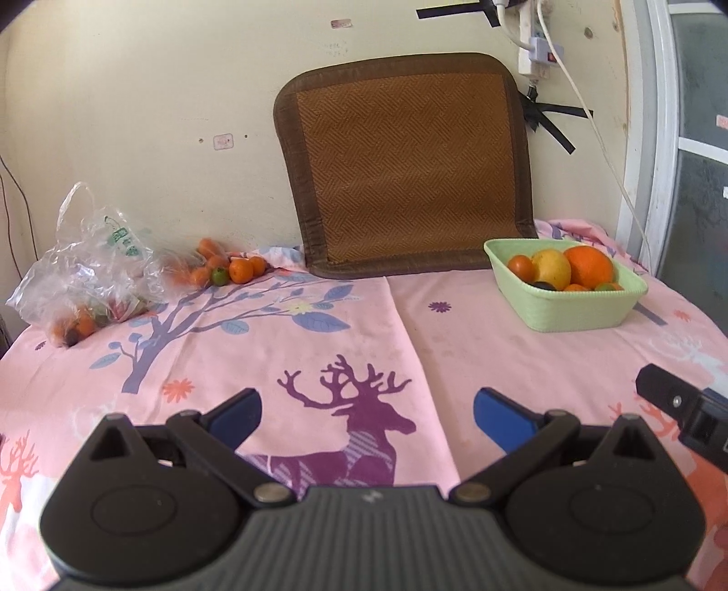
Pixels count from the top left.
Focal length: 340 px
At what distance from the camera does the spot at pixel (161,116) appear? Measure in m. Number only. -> 0.403
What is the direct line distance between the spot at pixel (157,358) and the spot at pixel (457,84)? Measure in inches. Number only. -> 21.4
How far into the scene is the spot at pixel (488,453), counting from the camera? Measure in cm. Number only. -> 20.5
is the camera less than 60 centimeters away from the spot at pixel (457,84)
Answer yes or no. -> yes
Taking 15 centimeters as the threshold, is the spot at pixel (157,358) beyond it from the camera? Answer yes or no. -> yes
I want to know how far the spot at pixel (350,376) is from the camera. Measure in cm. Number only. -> 28.3
